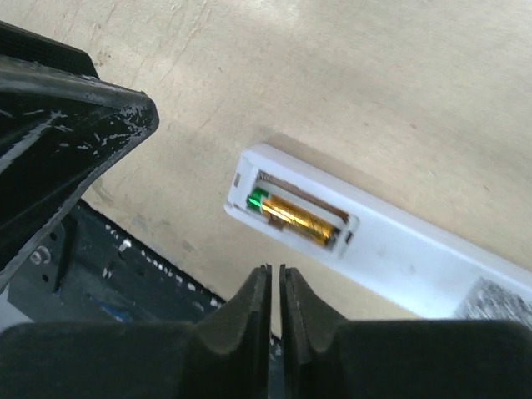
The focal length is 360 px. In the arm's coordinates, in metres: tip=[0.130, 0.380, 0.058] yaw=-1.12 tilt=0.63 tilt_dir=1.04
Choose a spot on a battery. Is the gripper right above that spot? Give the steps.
Battery: pixel (285, 213)
Where the gripper would land: (296, 247)
Gap right in the picture ≈ -0.006 m
Gap up in the picture ≈ 0.016 m
Picture right, in the arm's axes = (cos(yaw), sin(yaw)) = (cos(-1.12), sin(-1.12)) = (0.436, -0.900)
Picture up, in the arm's axes = (-sin(yaw), cos(yaw)) = (0.900, 0.436)
Move = gap right × picture right + gap up × picture up = -0.006 × (0.436, -0.900) + 0.016 × (0.900, 0.436) = (0.012, 0.012) m
Target = tip + move = (0.130, 0.380) + (0.012, 0.012) = (0.142, 0.392) m
Distance to move = √(0.012² + 0.012²) = 0.017 m
Lined up (within 0.02 m)? 0.017 < 0.02, so yes
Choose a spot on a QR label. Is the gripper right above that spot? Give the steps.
QR label: pixel (491, 304)
Where the gripper would land: (296, 247)
Gap right in the picture ≈ 0.083 m
Gap up in the picture ≈ -0.011 m
Picture right, in the arm's axes = (cos(yaw), sin(yaw)) = (cos(-1.12), sin(-1.12)) = (0.436, -0.900)
Picture up, in the arm's axes = (-sin(yaw), cos(yaw)) = (0.900, 0.436)
Move = gap right × picture right + gap up × picture up = 0.083 × (0.436, -0.900) + (-0.011) × (0.900, 0.436) = (0.026, -0.079) m
Target = tip + move = (0.130, 0.380) + (0.026, -0.079) = (0.156, 0.301) m
Distance to move = √(0.026² + (-0.079)²) = 0.083 m
Lined up (within 0.02 m)? 0.083 ≥ 0.02, so no
